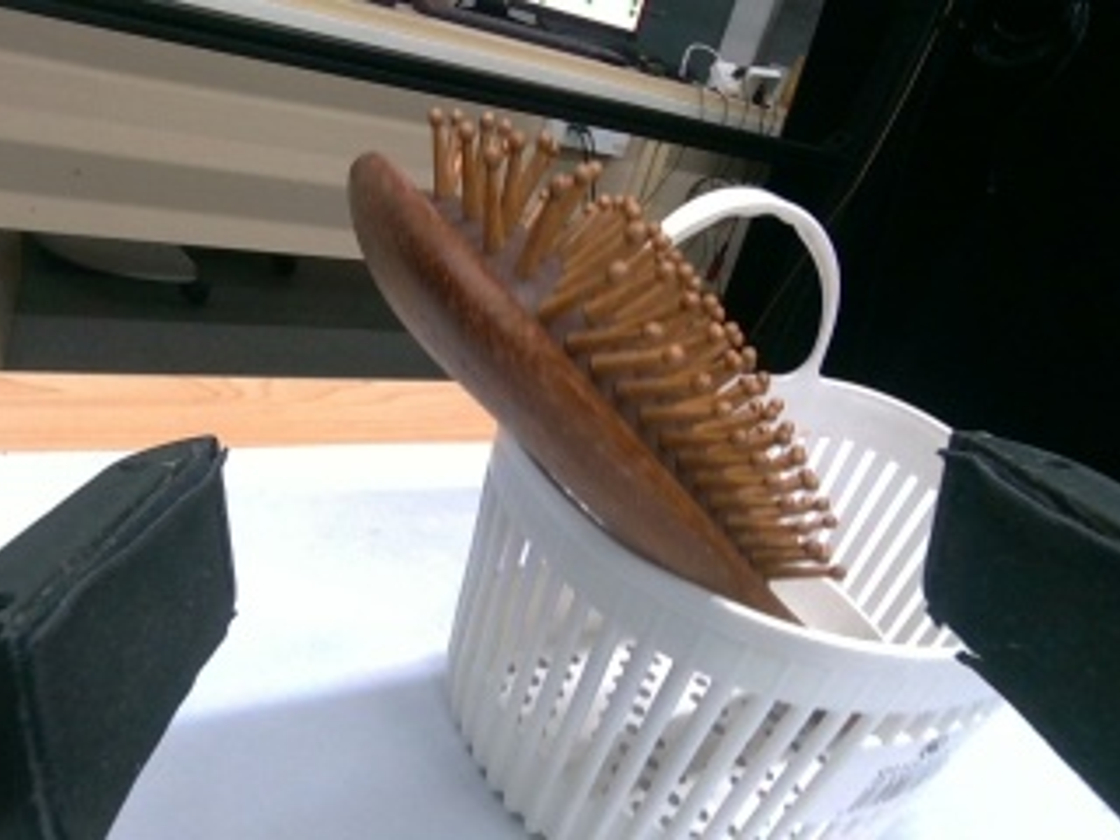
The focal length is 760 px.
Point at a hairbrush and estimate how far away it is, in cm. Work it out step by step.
Location: (540, 288)
Edges: (520, 442), (694, 275)
Span in pixels = √((694 − 520)² + (442 − 275)²) = 241 px
Actual span ≈ 4.0 cm
Distance from the camera = focal length × actual span ÷ span in pixels = 760 × 4.0 ÷ 241 = 12.6 cm
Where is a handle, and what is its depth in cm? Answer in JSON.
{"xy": [747, 201], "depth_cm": 20.7}
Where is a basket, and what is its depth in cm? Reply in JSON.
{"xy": [596, 652], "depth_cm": 16.1}
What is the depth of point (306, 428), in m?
0.369
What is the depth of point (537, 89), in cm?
102.9
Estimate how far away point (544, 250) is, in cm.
11.7
